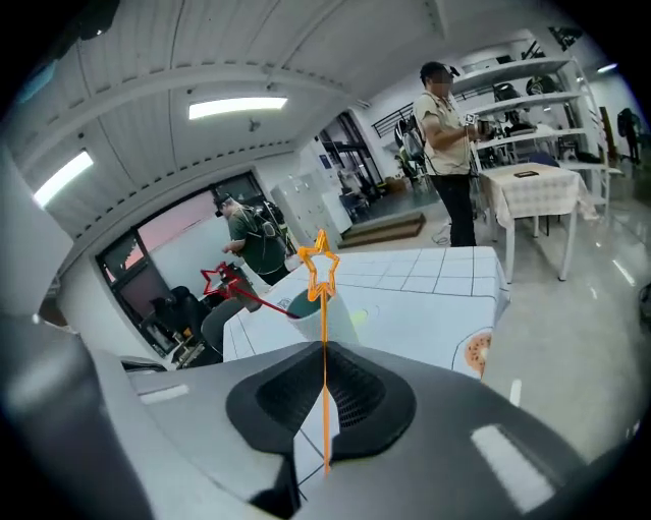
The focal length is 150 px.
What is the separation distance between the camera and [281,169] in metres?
3.130

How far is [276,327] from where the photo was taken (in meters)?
0.414

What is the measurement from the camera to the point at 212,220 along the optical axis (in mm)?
2515

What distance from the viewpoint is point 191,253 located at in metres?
2.248

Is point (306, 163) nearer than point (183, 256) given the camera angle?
No

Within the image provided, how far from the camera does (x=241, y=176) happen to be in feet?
9.383

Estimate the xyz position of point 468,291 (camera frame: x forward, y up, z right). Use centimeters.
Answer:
(20.8, -5.4, 25.0)

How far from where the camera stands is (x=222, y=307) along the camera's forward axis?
3.396 feet

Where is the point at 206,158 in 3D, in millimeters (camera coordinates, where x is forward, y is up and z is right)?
(2001, 1800, -2083)

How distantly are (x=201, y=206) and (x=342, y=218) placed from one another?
3.049 meters

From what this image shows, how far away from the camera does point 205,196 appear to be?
2.417 m

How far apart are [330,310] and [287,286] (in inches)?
20.30

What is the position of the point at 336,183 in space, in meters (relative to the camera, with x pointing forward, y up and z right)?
(4.148, 2.203, 0.321)

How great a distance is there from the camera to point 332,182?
406.2 centimetres

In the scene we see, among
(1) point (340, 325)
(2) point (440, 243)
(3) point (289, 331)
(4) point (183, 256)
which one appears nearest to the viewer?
(1) point (340, 325)

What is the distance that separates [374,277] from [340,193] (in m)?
4.220

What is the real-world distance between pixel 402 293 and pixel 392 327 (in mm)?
85

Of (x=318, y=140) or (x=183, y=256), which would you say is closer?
(x=183, y=256)

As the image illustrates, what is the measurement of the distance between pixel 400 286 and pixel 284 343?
0.302 meters

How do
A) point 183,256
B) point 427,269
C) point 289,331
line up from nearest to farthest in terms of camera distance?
point 427,269, point 289,331, point 183,256

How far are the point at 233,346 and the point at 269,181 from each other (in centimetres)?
332.9

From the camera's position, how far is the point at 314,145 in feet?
12.289

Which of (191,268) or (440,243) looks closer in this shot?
(440,243)
